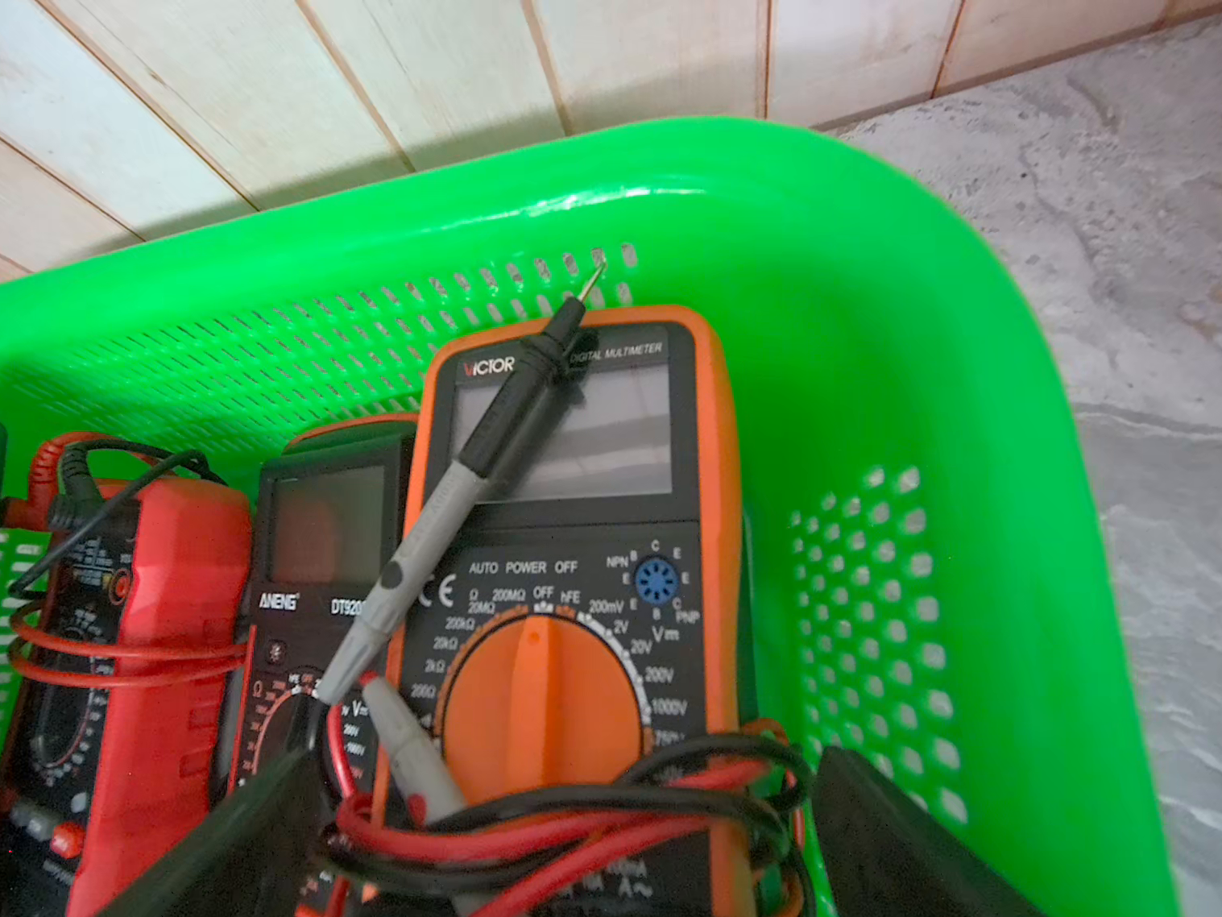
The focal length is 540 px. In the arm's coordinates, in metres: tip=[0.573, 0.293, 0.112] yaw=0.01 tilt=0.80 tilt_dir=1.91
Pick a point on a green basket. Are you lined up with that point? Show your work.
Green basket: at (664, 168)
Going straight down, the gripper lands at: (574, 785)
Error right in the image ≈ 0.022 m
Error up in the image ≈ 0.111 m
Image right, in the arm's axes = (cos(yaw), sin(yaw)) = (cos(0.01), sin(0.01)) = (1.000, 0.010)
Image up, in the arm's axes = (-sin(yaw), cos(yaw)) = (-0.010, 1.000)
Move = error right × image right + error up × image up = 0.022 × (1.000, 0.010) + 0.111 × (-0.010, 1.000) = (0.021, 0.111) m
Target = tip + move = (0.573, 0.293) + (0.021, 0.111) = (0.594, 0.404) m
Distance to move = √(0.021² + 0.111²) = 0.113 m
Lined up (within 0.02 m)? 0.113 ≥ 0.02, so no
